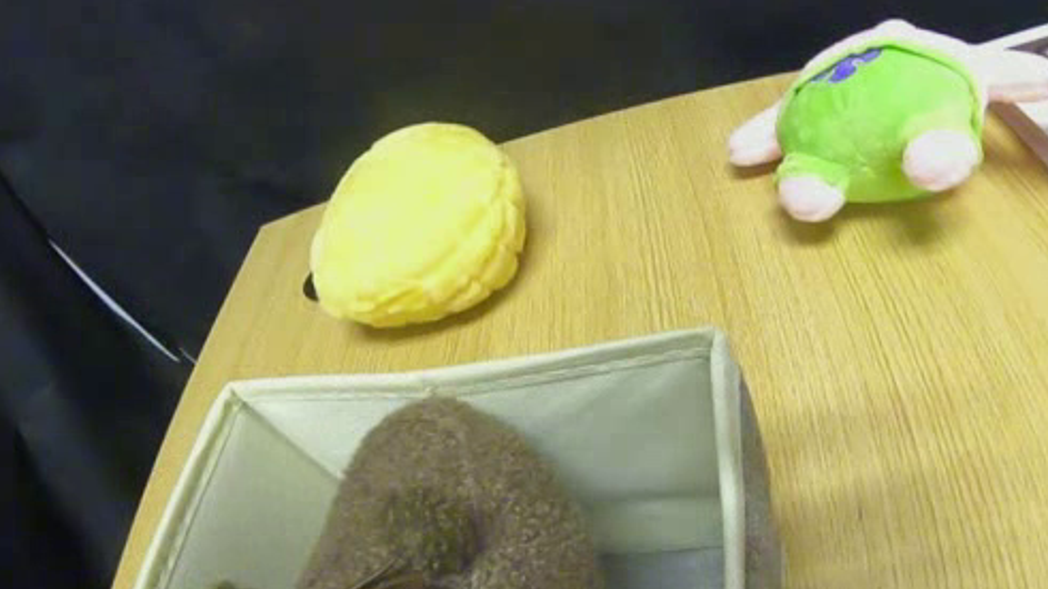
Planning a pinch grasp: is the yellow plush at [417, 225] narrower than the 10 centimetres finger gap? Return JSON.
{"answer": false}
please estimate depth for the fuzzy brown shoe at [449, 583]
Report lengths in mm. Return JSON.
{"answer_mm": 147}
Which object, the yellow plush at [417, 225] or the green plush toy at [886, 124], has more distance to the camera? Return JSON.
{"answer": "yellow plush"}
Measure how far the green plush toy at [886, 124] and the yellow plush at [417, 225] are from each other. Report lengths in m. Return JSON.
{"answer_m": 0.283}
